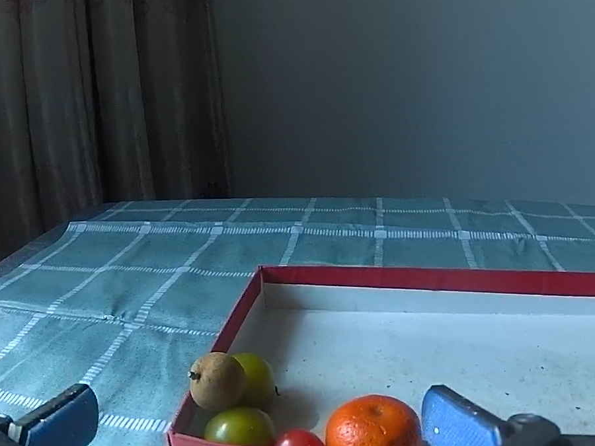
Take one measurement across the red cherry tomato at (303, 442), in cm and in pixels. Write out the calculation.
Physical span ≈ 2.1 cm
Edge pixels: (278, 440), (324, 444)
Span in pixels = √((324 - 278)² + (444 - 440)²) = 46 px
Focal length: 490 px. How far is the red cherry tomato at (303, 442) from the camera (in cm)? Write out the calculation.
Depth = focal length × physical span / span in pixels = 490 × 2.1 / 46 = 22.4 cm
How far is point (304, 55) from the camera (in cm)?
120.5
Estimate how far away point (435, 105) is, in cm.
112.1
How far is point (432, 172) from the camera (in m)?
1.190
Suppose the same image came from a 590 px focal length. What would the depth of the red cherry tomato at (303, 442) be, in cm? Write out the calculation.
Depth = focal length × physical span / span in pixels = 590 × 2.1 / 46 = 26.9 cm
